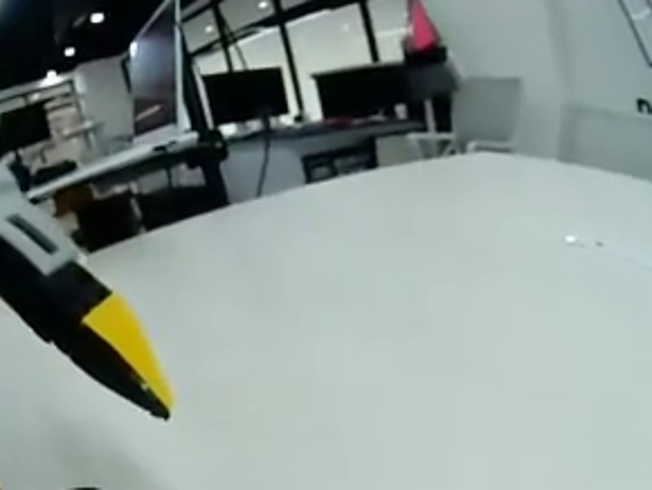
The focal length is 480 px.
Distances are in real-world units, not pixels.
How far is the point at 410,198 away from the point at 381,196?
0.043m

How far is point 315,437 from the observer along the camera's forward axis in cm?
19.1

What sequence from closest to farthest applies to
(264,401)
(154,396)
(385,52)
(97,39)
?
(154,396) < (264,401) < (385,52) < (97,39)

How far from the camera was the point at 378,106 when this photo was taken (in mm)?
2883

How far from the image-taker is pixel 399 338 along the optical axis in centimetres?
27.1

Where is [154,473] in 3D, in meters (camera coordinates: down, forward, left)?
(0.094, 0.171, 0.070)

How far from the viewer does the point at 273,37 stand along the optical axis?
155.46 inches

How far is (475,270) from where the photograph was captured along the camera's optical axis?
36.6 cm

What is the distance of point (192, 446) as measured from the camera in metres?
0.188

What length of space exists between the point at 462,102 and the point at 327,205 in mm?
1874

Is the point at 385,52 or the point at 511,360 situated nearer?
the point at 511,360

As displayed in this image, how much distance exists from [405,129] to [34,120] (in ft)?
8.078

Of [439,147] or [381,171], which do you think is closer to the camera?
[381,171]

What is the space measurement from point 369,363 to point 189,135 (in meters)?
0.514

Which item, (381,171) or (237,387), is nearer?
(237,387)

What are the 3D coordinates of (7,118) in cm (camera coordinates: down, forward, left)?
(-105.4, 275.5, 210.7)

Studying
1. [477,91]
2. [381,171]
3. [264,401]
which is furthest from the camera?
[477,91]

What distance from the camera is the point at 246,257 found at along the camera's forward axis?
44.7cm

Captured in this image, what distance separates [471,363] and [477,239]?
0.225 meters

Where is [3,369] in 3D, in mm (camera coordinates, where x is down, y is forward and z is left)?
(80, 276, 230)

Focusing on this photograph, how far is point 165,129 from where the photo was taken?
709 millimetres

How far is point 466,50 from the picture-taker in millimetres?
2129

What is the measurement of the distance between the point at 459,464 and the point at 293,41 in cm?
411.5
